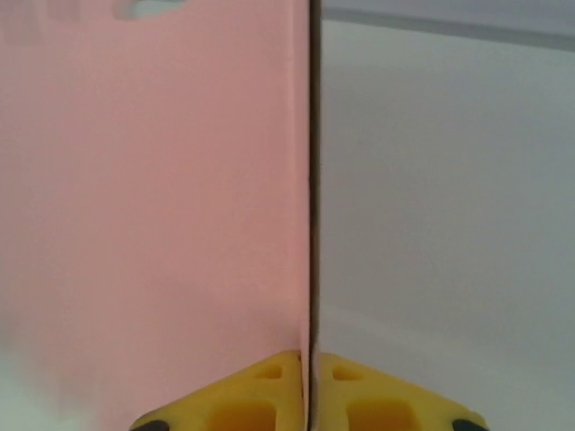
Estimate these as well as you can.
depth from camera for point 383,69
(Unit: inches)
17.6

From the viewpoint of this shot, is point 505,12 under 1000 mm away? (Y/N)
Y

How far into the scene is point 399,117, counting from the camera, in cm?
40.9

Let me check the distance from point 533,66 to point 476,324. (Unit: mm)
275

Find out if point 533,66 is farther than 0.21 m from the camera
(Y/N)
Y

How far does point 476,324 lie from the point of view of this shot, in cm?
29.8

